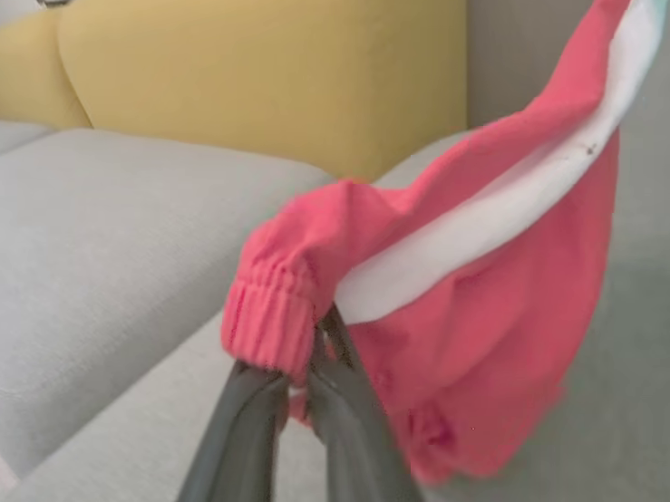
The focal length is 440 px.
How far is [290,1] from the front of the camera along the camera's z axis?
0.670 m

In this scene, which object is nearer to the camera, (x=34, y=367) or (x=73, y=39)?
(x=34, y=367)

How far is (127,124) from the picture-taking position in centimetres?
119.3

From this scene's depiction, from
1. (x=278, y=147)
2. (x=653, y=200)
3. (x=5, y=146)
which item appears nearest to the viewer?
(x=653, y=200)

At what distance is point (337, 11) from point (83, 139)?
0.814 m

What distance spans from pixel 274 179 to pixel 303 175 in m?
0.048

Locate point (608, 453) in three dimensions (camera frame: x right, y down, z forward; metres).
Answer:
(0.140, 0.104, 0.232)

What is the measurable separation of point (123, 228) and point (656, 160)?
2.077ft

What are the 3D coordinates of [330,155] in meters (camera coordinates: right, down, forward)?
(-0.009, -0.165, 0.774)

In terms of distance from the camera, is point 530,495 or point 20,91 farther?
point 20,91

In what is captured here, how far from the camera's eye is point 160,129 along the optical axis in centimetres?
109.2

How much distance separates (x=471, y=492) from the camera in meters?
0.224

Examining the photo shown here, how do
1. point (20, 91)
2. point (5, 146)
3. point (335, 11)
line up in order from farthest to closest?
point (20, 91) > point (5, 146) > point (335, 11)

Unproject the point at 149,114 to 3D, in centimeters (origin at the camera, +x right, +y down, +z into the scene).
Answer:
(-46.9, -34.6, 109.2)

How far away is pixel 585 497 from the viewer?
8.50 inches

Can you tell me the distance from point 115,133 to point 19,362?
0.809 metres

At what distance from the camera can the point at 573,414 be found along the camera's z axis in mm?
250

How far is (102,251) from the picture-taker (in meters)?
0.556

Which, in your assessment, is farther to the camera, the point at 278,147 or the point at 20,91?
the point at 20,91

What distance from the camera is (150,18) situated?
907mm

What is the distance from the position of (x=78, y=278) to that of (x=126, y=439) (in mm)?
305

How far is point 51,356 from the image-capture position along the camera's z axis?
17.23 inches

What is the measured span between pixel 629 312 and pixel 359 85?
1.638 feet
